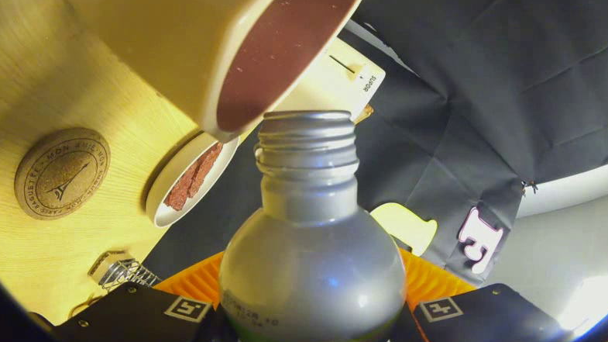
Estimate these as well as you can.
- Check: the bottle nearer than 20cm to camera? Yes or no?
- yes
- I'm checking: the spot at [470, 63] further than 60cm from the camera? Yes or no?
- yes
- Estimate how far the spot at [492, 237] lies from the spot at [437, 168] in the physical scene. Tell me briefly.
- Estimated: 58.4cm.
